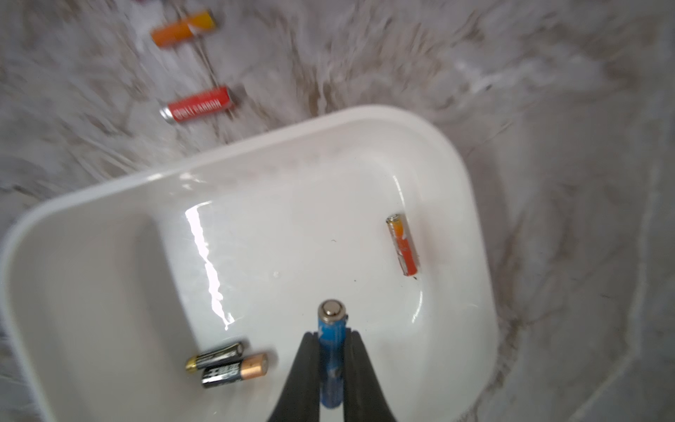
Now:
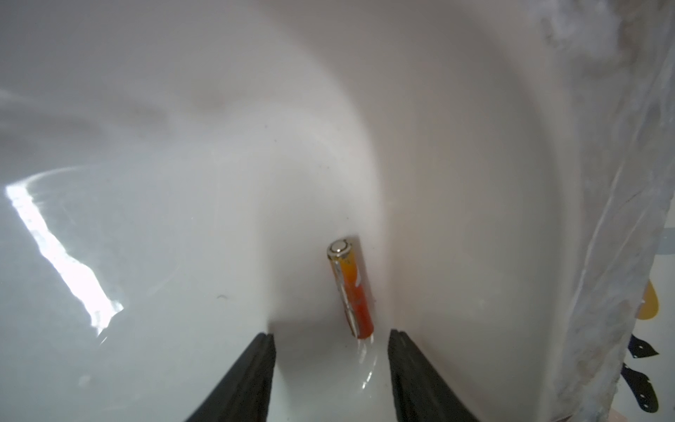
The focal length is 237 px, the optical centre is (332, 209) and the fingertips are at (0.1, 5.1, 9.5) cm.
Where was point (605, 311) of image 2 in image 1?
out of view
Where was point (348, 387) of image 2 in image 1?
[404, 318]
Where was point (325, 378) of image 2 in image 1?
[388, 306]
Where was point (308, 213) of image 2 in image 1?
[376, 200]
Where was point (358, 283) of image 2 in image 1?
[404, 238]
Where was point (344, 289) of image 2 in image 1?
[396, 241]
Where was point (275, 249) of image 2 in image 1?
[359, 218]
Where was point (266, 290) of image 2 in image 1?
[355, 240]
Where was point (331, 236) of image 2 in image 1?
[389, 212]
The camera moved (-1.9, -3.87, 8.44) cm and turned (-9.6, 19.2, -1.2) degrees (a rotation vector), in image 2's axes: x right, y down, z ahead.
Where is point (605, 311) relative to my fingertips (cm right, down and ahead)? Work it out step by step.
Same point in image 1: out of view, so can't triangulate
Depth by eye ≈ 19.9 cm
Right of the camera ≈ 23.0 cm
Down from the camera ≈ 8.0 cm
From the fingertips = (right, down, depth) − fingertips = (23.0, 8.0, 19.9) − (0.1, 5.1, 9.5) = (22.9, 2.9, 10.4) cm
Between the fingers? no
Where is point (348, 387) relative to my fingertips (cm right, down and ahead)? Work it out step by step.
Same point in image 1: (404, 318)
Lens distortion: small
With the camera's turn undone = (404, 318) rotated by (9.6, -19.2, 1.2) degrees = (319, 270)
Parallax in y = 270 − 387 = -117 px
Pixels from centre = 270 − 209 = 61 px
Depth = (focal length × move down − pixels from centre × move ahead) ÷ parallax = (237 × (-3.87) − 61 × 8.44) ÷ (-117) = (-917.19 − 514.84) ÷ (-117) = -1432.03 ÷ (-117) = 12.2 cm
Right of the camera ≈ 0.8 cm
Down from the camera ≈ 8.6 cm
From the fingertips = (right, down, depth) − fingertips = (0.8, 8.6, 12.2) − (0.1, 5.1, 9.5) = (0.7, 3.5, 2.7) cm
Between the fingers? no
